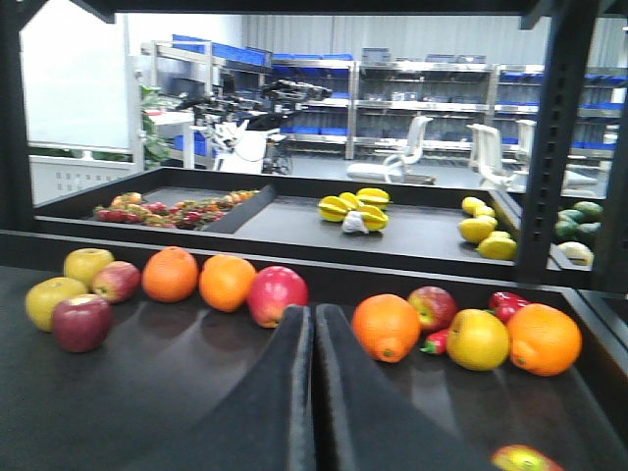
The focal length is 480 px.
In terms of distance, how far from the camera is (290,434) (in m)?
0.066

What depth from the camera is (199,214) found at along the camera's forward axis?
1.326 m

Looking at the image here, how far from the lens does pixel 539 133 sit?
760 mm

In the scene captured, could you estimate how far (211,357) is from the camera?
68.4 cm

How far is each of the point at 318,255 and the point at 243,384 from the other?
88.1 centimetres

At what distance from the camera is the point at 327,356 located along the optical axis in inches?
3.59

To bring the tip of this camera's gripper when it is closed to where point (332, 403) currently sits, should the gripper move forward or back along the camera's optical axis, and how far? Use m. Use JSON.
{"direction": "back", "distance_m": 0.043}

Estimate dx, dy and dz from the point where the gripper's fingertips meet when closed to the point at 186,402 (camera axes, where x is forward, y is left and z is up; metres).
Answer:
(0.464, 0.148, -0.186)

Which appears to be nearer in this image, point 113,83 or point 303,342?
point 303,342

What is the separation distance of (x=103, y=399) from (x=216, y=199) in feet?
3.117

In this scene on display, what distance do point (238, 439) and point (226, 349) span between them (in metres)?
0.670

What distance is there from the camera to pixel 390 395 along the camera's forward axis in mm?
79

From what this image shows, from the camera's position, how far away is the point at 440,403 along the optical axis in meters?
0.601

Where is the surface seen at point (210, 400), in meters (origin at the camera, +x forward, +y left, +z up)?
(0.591, 0.122, -0.217)

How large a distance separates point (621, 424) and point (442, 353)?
23.1cm

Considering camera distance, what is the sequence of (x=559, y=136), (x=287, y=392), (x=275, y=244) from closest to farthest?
(x=287, y=392)
(x=559, y=136)
(x=275, y=244)

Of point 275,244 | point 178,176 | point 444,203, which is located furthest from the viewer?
point 178,176

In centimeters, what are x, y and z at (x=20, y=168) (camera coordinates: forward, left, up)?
(102.0, 60.5, 11.1)

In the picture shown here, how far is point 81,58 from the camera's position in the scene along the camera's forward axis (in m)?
1.621

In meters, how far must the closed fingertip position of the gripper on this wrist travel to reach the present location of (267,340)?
0.638

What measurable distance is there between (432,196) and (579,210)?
427 millimetres

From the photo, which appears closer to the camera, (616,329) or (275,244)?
(616,329)

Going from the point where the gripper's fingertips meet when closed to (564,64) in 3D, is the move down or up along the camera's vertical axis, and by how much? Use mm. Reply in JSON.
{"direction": "up", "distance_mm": 265}

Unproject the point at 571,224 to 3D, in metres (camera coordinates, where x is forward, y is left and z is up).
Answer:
(1.251, -0.665, -0.006)

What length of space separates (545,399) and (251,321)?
43.5 centimetres

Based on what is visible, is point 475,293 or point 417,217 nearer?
point 475,293

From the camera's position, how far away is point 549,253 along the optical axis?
0.811 meters
